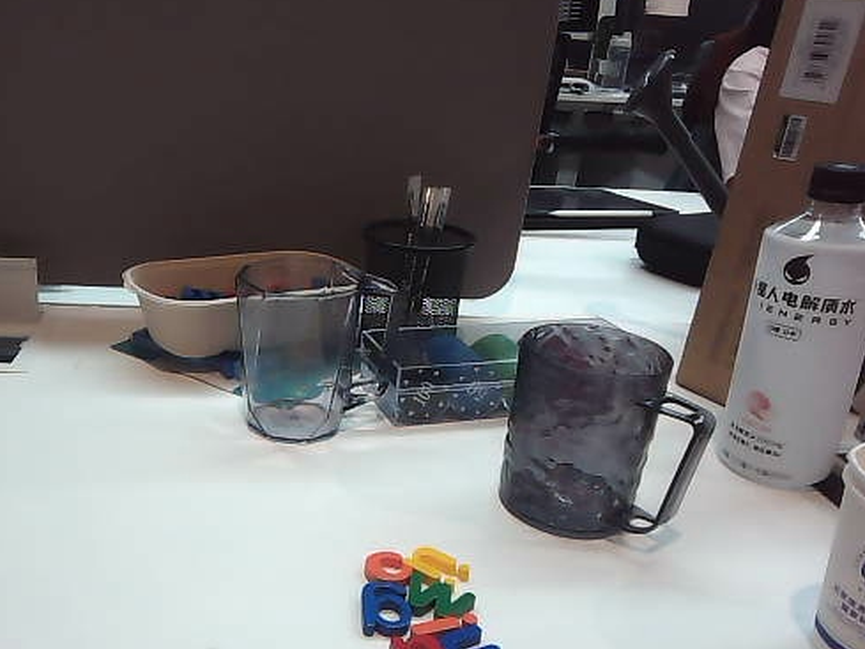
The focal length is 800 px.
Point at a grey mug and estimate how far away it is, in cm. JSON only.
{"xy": [588, 430], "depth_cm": 41.9}
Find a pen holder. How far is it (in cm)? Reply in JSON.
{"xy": [421, 274], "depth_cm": 64.0}
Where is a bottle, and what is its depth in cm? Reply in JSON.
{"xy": [796, 335], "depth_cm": 46.3}
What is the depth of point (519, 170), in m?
0.69
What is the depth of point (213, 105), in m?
0.65
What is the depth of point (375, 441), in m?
0.53
